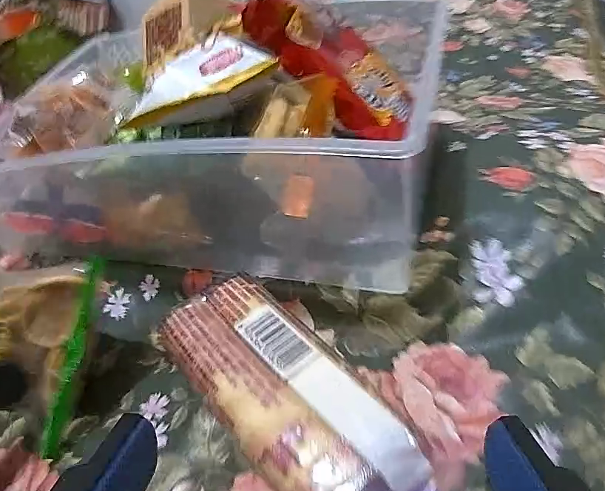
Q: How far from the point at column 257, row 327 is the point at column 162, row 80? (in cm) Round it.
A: They're about 11 centimetres apart.
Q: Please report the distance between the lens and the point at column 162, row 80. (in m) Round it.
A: Roughly 0.17 metres from the viewpoint.
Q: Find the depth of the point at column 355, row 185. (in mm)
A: It's 137 millimetres away.
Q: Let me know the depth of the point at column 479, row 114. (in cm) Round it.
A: Roughly 29 centimetres.
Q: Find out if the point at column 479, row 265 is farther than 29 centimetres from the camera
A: No.
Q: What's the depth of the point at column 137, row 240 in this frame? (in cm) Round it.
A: The depth is 20 centimetres.
